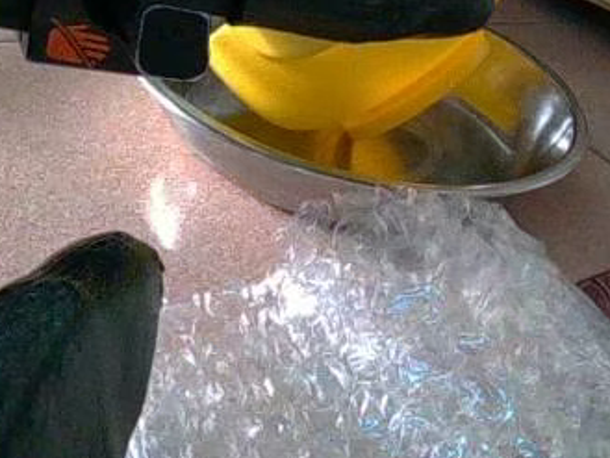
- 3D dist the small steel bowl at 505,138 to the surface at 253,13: 0.154 meters
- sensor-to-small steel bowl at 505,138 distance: 0.280 meters
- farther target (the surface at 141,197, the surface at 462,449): the surface at 141,197
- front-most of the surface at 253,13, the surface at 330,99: the surface at 253,13
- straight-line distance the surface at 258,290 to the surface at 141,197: 0.073 meters
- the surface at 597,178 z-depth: 0.286 meters
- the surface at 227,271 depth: 0.208 meters
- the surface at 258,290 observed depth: 0.170 meters
